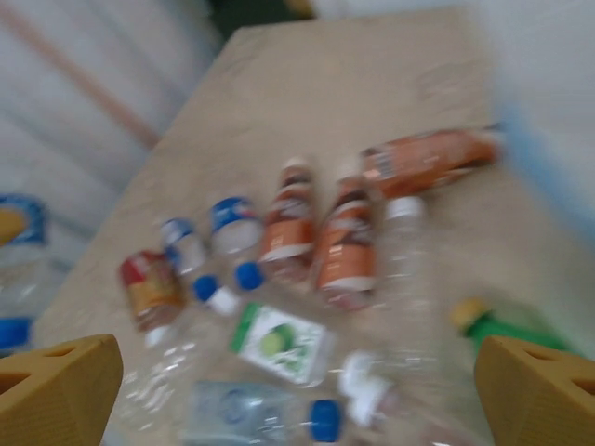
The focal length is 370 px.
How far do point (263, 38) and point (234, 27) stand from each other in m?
0.124

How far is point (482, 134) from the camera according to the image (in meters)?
0.354

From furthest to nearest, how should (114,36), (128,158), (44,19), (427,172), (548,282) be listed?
1. (128,158)
2. (114,36)
3. (44,19)
4. (427,172)
5. (548,282)

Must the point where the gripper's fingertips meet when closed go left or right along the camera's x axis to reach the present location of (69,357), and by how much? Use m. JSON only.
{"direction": "left", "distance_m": 0.049}

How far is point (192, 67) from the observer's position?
0.792 meters

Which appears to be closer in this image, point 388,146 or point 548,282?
point 548,282

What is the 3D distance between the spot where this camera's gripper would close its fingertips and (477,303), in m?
0.243

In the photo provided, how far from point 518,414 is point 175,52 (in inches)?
32.88

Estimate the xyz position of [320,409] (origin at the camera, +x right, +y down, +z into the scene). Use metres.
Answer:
(0.021, 0.156, 0.302)

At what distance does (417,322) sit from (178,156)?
49.3 cm

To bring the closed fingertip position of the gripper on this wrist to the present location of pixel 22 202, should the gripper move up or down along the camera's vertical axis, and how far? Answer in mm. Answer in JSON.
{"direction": "up", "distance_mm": 49}

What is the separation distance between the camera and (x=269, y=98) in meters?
0.612

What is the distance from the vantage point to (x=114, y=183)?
2.379 ft

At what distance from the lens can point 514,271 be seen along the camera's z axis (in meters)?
0.323

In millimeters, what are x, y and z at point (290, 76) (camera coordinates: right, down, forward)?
(-8, -242, 613)

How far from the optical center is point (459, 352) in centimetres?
31.2

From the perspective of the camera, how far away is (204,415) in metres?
0.334

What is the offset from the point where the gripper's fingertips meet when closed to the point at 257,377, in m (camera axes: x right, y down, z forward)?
(-0.040, 0.131, 0.290)

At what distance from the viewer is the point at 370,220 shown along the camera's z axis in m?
0.379

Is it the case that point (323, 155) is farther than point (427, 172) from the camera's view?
Yes

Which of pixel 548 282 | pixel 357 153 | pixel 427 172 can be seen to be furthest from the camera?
pixel 357 153

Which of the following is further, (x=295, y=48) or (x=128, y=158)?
(x=128, y=158)

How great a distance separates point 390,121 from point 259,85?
0.274 meters

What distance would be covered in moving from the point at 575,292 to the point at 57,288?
790 mm

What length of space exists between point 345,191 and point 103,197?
535mm

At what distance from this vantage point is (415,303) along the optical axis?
13.72 inches

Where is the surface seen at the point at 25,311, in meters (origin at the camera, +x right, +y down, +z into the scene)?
(-0.214, 0.072, 0.288)
